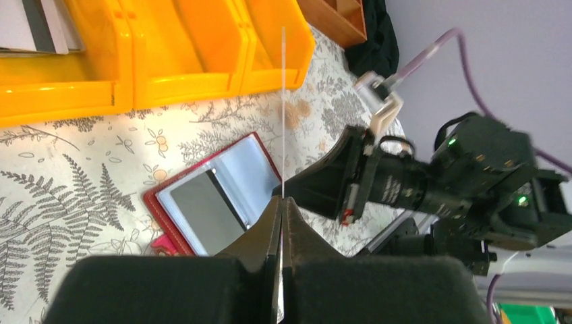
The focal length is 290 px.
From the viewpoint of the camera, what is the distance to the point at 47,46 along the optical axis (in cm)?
22.8

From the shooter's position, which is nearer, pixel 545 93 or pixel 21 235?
pixel 21 235

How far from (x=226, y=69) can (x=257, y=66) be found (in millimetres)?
89

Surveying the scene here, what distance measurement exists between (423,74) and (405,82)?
4.6 cm

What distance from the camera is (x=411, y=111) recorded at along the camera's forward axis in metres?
0.740

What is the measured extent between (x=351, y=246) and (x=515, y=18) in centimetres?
56.0

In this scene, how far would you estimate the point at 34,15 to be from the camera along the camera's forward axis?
0.224 metres

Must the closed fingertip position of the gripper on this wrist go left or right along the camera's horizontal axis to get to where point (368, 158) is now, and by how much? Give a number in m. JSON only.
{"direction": "right", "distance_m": 0.081}

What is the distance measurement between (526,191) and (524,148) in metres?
0.076

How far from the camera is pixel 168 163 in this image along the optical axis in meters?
0.292

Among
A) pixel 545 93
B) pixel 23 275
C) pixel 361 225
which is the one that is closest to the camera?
pixel 23 275

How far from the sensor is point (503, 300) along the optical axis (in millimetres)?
670

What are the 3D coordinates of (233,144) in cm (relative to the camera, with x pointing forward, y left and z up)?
(34.2, 6.4, 2.4)

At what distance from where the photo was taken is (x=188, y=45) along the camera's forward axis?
13.08 inches

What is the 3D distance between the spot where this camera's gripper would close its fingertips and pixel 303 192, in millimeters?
183

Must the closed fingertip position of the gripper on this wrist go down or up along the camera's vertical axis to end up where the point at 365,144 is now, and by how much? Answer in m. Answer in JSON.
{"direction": "up", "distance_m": 0.038}

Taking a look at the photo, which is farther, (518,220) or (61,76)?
(518,220)

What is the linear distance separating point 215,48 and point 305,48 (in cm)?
12.6

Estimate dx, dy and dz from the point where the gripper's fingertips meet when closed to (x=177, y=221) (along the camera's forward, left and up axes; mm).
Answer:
(121, 100, -34)

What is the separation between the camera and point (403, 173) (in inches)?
11.66

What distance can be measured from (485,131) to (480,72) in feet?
1.614

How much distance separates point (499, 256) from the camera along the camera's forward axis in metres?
0.379

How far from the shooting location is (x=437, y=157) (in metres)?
0.273

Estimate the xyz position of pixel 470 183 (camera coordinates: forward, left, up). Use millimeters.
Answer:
(258, -164, -16)

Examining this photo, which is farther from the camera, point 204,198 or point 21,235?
point 204,198

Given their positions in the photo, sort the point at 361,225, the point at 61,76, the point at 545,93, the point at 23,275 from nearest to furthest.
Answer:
the point at 23,275, the point at 61,76, the point at 361,225, the point at 545,93

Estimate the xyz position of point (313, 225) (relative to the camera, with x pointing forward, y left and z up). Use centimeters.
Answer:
(40.4, -3.6, -8.4)
